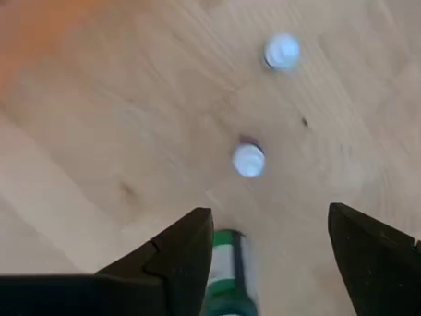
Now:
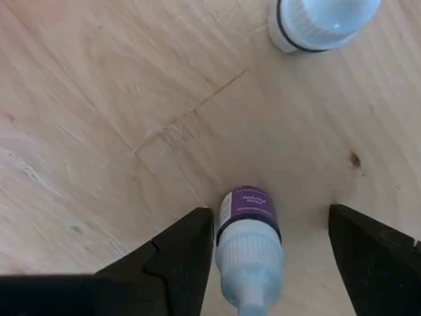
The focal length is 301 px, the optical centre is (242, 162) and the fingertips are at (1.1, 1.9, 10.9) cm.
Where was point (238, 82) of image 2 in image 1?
[247, 83]
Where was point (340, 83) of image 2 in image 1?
[294, 82]
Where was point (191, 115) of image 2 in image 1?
[223, 100]
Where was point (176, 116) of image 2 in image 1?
[217, 100]
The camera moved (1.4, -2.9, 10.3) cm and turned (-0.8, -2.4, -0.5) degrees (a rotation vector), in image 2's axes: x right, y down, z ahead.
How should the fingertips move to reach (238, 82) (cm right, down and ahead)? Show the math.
Match in image 1: (247, 83)
Lens distortion: small, but the point shifts too little to triangulate reliably
Estimated depth ≈ 9.8 cm
Right of the camera = (x − centre x) × depth / focal length = (238 − 242) × 9.8 / 301 = -0.1 cm
Down from the camera = (y − centre y) × depth / focal length = (82 − 162) × 9.8 / 301 = -2.6 cm
Offset = (right, down, depth) − fingertips = (-0.1, -2.6, 9.8) − (1.1, 1.9, 10.9) = (-1.2, -4.5, -1.1) cm
Between the fingers? no
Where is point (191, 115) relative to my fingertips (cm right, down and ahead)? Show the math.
Match in image 1: (223, 100)
Lens distortion: small
With the camera's turn undone = (223, 100) rotated by (0.8, 2.4, 0.5) degrees = (236, 96)
Parallax in x = 236 − 191 = 45 px
Pixels from centre = 236 − 242 = -6 px
Depth = (focal length × move right − pixels from centre × move ahead) / parallax = (301 × 1.4 − (-6) × 10.3) / 45 = (421.4 − (-61.8)) / 45 = 483.2 / 45 = 10.7 cm
Right of the camera = (x − centre x) × depth / focal length = (191 − 242) × 10.7 / 301 = -1.8 cm
Down from the camera = (y − centre y) × depth / focal length = (115 − 162) × 10.7 / 301 = -1.7 cm
Offset = (right, down, depth) − fingertips = (-1.8, -1.7, 10.7) − (1.1, 1.9, 10.9) = (-2.9, -3.6, -0.2) cm
Between the fingers? no
